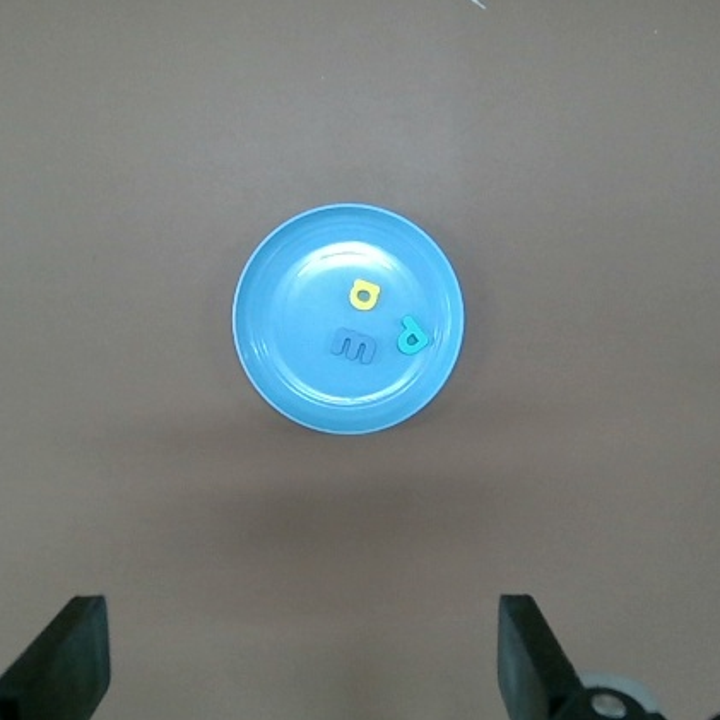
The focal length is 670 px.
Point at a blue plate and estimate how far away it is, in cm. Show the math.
Location: (348, 310)
Endpoints: (245, 370), (450, 268)
Size in the image = sqrt((450 - 245)**2 + (370 - 268)**2) = 229 px
True size ~ 19.6 cm
Depth = focal length * true size / size in the image = 670 * 19.6 / 229 = 57.3 cm
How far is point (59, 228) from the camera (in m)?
0.575
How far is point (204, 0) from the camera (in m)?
0.550
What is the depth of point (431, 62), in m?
0.559
